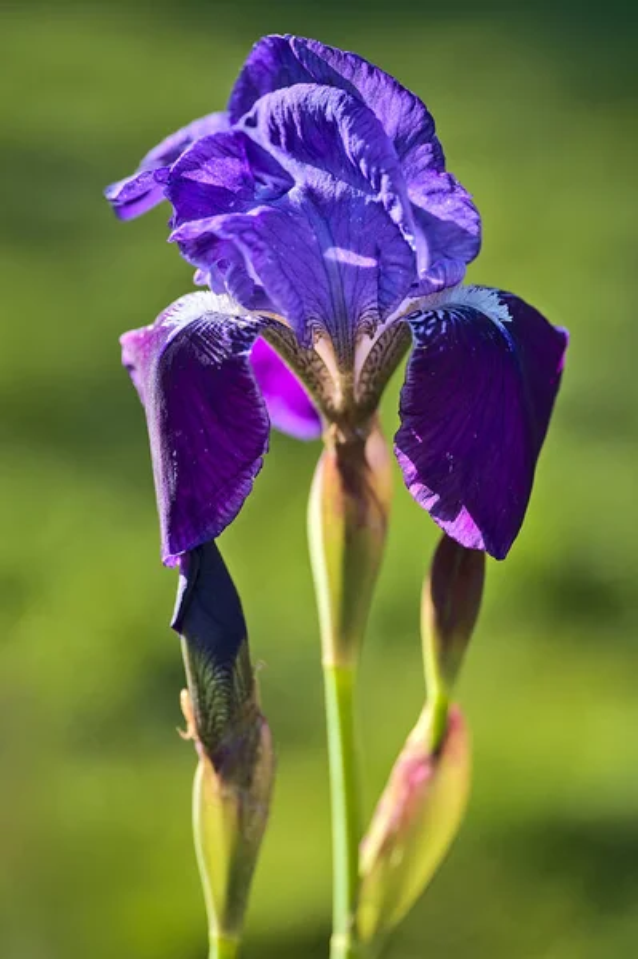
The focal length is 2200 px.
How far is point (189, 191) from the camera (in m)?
0.501
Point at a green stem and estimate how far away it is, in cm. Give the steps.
Pixel: (342, 807)
Opposite edges: (339, 667), (346, 958)
Apparent span = √((346 − 339)² + (958 − 667)²) = 291 px
True span ≈ 6.9 cm
Distance = focal length × true span ÷ apparent span = 2200 × 6.9 ÷ 291 = 52.2 cm
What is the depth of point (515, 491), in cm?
48.6
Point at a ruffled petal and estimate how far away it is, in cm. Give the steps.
Pixel: (199, 414)
Opposite edges: (195, 293), (202, 542)
Apparent span = √((202 − 195)² + (542 − 293)²) = 249 px
True span ≈ 5.5 cm
Distance = focal length × true span ÷ apparent span = 2200 × 5.5 ÷ 249 = 48.6 cm
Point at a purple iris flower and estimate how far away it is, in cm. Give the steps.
Pixel: (333, 304)
Opposite edges: (232, 93), (501, 558)
Apparent span = √((501 − 232)² + (558 − 93)²) = 537 px
True span ≈ 12.2 cm
Distance = focal length × true span ÷ apparent span = 2200 × 12.2 ÷ 537 = 50.0 cm
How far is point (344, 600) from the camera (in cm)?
52.3
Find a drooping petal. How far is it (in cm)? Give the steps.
Pixel: (478, 411)
Opposite edges: (466, 545), (488, 290)
Apparent span = √((488 − 466)² + (545 − 290)²) = 256 px
True span ≈ 5.7 cm
Distance = focal length × true span ÷ apparent span = 2200 × 5.7 ÷ 256 = 49.0 cm
